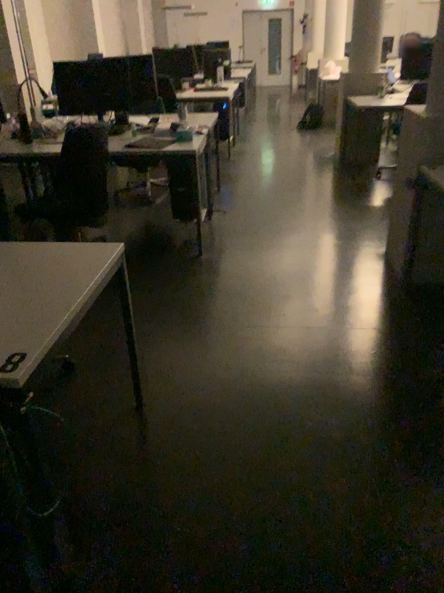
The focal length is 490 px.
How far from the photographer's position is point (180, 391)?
2.17 metres

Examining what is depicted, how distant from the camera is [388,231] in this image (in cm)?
372

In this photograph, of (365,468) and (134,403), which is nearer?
(365,468)

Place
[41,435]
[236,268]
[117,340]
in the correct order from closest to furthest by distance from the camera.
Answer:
[41,435] < [117,340] < [236,268]

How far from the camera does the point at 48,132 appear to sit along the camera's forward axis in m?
3.78

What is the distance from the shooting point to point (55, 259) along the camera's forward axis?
167 centimetres

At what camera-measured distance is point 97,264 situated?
1.61m

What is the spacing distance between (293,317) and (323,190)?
240cm

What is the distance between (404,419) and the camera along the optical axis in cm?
196

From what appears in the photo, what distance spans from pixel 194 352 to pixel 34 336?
4.12 ft

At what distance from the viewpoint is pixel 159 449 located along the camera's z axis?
1870 millimetres

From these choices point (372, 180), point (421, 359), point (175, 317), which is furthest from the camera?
point (372, 180)

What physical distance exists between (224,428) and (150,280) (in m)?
1.43

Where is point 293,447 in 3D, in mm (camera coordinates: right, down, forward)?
(272, 588, 1850)

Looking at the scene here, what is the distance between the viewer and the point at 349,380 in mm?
2193

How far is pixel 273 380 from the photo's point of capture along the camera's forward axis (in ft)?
7.25

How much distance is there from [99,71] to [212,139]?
0.98 m

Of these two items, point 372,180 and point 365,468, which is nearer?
point 365,468

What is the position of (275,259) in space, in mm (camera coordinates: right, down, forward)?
(371, -209, 3375)

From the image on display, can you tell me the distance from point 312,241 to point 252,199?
1.09 m

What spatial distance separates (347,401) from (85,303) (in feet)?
3.97

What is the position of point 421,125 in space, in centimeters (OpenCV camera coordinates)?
(110, -90, 270)

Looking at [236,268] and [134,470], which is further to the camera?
[236,268]
